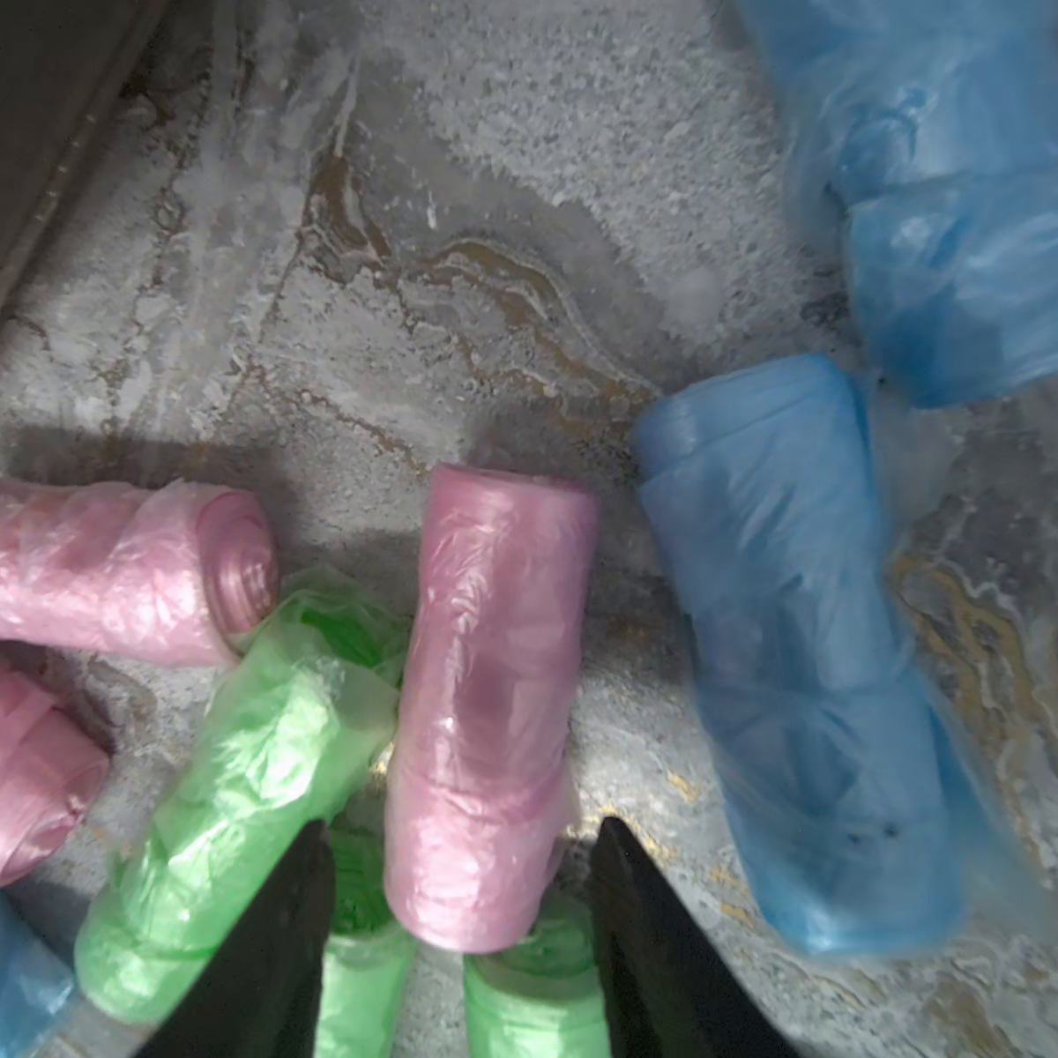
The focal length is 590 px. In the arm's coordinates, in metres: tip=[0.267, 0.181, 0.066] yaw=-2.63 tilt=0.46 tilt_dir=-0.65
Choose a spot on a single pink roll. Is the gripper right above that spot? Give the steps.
Single pink roll: pixel (491, 641)
Going straight down, the gripper lands at: (499, 767)
Offset right in the picture ≈ -0.001 m
Offset up in the picture ≈ 0.026 m
Picture right, in the arm's axes = (cos(yaw), sin(yaw)) = (cos(-2.63), sin(-2.63)) = (-0.872, -0.490)
Picture up, in the arm's axes = (-sin(yaw), cos(yaw)) = (0.490, -0.872)
Move = offset right × picture right + offset up × picture up = -0.001 × (-0.872, -0.490) + 0.026 × (0.490, -0.872) = (0.014, -0.022) m
New position = tip + move = (0.267, 0.181) + (0.014, -0.022) = (0.281, 0.159) m
Length of the move = √(0.014² + (-0.022)²) = 0.026 m
Lined up (within 0.02 m)? 0.026 ≥ 0.02, so no
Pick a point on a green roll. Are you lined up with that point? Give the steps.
Green roll: pixel (234, 806)
Going straight down, the gripper lands at: (499, 767)
Offset right in the picture ≈ -0.061 m
Offset up in the picture ≈ -0.013 m
Picture right, in the arm's axes = (cos(yaw), sin(yaw)) = (cos(-2.63), sin(-2.63)) = (-0.872, -0.490)
Picture up, in the arm's axes = (-sin(yaw), cos(yaw)) = (0.490, -0.872)
Move = offset right × picture right + offset up × picture up = -0.061 × (-0.872, -0.490) + (-0.013) × (0.490, -0.872) = (0.047, 0.041) m
New position = tip + move = (0.267, 0.181) + (0.047, 0.041) = (0.314, 0.222) m
Length of the move = √(0.047² + 0.041²) = 0.062 m
Lined up (within 0.02 m)? 0.062 ≥ 0.02, so no
